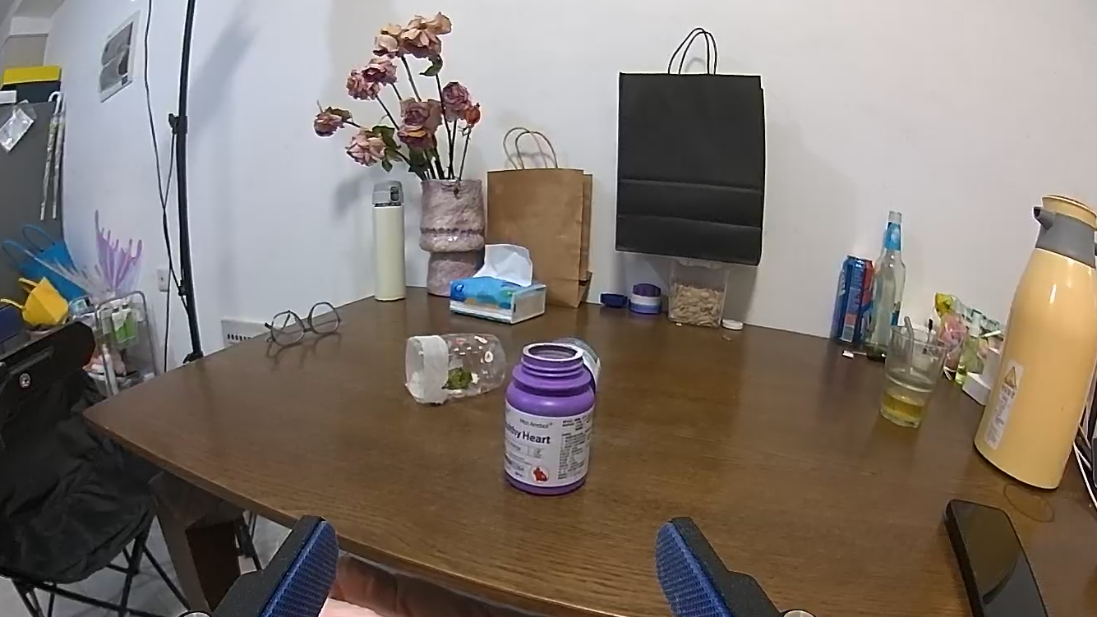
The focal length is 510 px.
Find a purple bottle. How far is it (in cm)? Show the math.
Location: (550, 431)
Edges: (541, 494), (555, 341)
Size in the image = √((555 − 541)² + (494 − 341)²) = 154 px
True size ≈ 11.3 cm
Depth = focal length × true size / size in the image = 510 × 11.3 / 154 = 37.4 cm
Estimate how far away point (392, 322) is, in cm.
84.5
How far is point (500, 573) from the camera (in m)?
0.290
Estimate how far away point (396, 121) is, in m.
1.046
